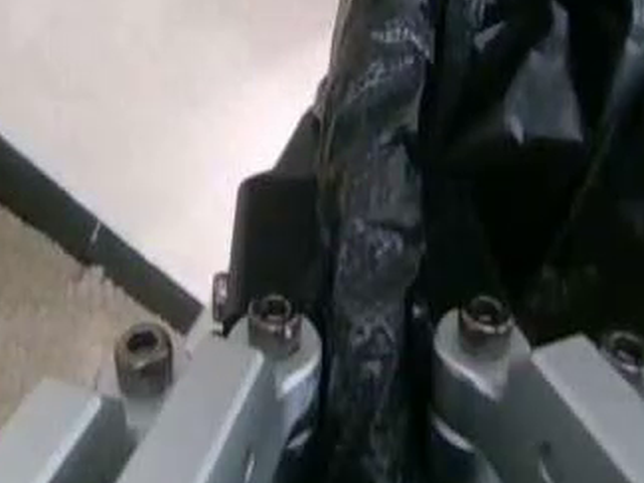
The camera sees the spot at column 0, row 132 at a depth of 51 cm.
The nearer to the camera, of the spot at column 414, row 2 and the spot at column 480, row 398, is the spot at column 480, row 398.
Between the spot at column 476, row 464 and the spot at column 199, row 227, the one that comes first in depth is the spot at column 476, row 464.
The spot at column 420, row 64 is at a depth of 11 cm.
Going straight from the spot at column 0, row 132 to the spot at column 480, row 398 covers 52 cm.
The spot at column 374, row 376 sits 9 cm from the camera.
